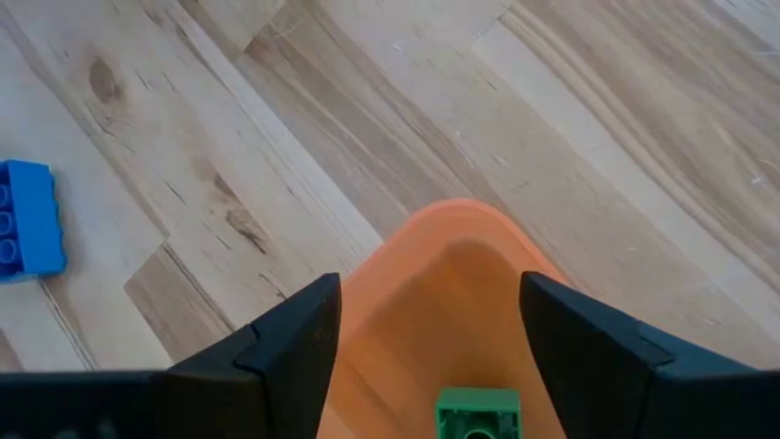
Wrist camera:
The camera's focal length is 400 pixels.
Along where the gripper points, the separation between its tips and the green block at x=489, y=410 is 0.6in.
The green block at x=489, y=410 lies to the gripper's right.
The remaining forward travel before the fingers are even with the orange bin at x=432, y=339 is 2.1in.
